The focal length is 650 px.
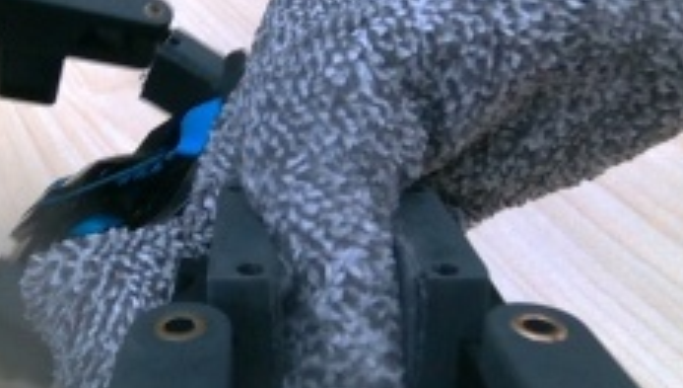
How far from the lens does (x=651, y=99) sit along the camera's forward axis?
96 mm

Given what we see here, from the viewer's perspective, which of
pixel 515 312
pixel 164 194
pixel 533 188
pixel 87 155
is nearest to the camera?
pixel 515 312

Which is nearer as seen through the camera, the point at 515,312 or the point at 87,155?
the point at 515,312

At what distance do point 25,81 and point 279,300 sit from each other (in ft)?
0.432

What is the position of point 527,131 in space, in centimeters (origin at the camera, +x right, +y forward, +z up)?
(2.7, 9.9, 0.9)

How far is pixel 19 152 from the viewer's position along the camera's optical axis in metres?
0.328

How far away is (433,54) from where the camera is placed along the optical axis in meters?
0.088

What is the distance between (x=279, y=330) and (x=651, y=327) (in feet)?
0.578

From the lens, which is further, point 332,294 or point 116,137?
point 116,137

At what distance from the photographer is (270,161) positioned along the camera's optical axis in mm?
92

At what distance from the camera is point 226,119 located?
0.389 feet

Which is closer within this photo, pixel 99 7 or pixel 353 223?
pixel 353 223

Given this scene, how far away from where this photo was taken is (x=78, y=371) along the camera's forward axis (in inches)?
3.65

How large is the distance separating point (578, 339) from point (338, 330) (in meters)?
0.027

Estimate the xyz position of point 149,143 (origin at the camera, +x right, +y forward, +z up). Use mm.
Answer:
(-48, 156, 13)

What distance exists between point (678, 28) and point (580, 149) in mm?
21

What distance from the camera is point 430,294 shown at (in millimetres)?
75

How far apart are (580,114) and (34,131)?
0.314 meters

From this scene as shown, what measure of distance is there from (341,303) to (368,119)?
0.082 feet

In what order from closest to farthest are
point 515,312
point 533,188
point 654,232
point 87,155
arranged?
point 515,312
point 533,188
point 654,232
point 87,155

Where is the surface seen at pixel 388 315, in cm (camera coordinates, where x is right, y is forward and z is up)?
(0.6, 8.1, -1.5)

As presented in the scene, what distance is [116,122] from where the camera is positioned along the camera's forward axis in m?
0.327

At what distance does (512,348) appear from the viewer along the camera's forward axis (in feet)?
0.228
